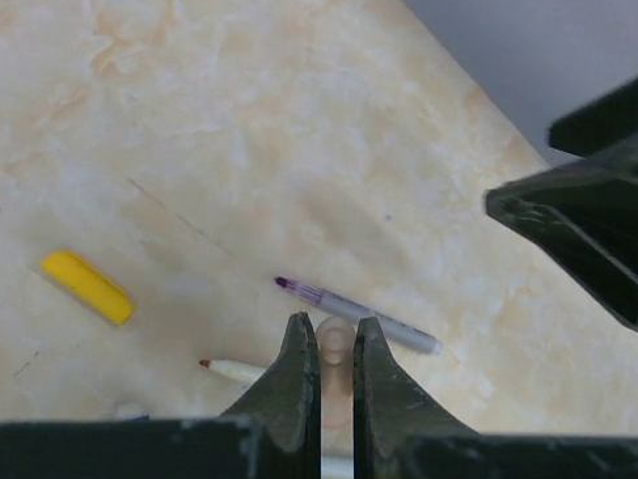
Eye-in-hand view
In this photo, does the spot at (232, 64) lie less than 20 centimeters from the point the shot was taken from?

No

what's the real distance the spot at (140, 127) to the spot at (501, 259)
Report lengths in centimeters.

24.8 centimeters

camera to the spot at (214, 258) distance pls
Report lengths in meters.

0.263 meters

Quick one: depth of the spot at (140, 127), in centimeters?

27.3 centimeters

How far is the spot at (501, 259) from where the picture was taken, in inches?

14.1 inches

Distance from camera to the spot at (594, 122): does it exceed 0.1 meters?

Yes

